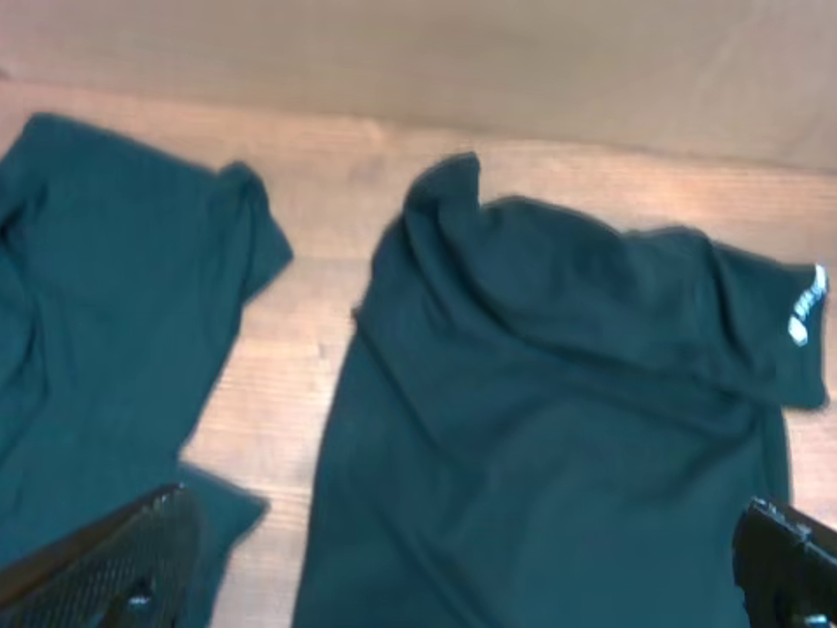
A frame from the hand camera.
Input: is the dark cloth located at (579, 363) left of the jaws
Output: No.
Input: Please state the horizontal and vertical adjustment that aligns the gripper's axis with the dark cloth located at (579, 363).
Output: Shift 99 millimetres right and 198 millimetres down.
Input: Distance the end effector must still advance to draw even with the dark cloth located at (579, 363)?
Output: About 379 millimetres along the axis.
